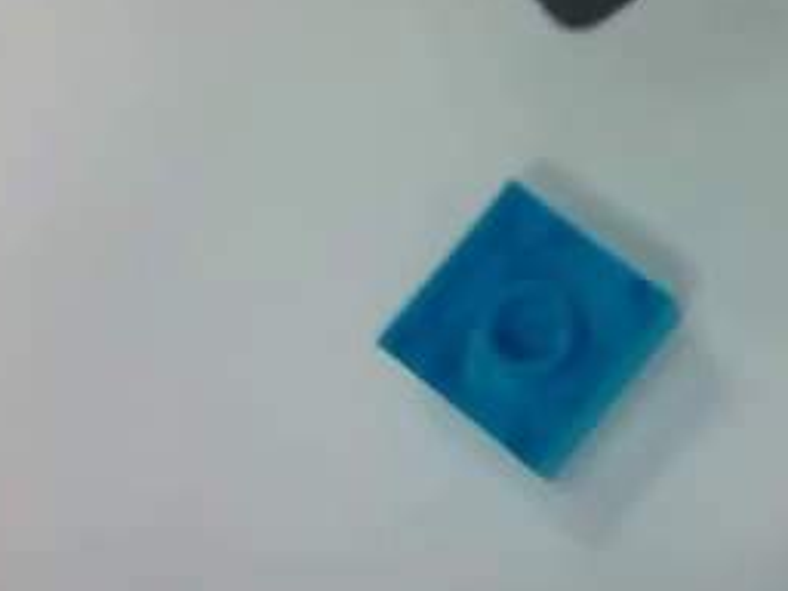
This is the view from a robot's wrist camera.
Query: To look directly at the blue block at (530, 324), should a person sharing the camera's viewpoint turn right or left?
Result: right
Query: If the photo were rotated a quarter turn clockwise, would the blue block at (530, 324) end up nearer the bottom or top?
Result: bottom
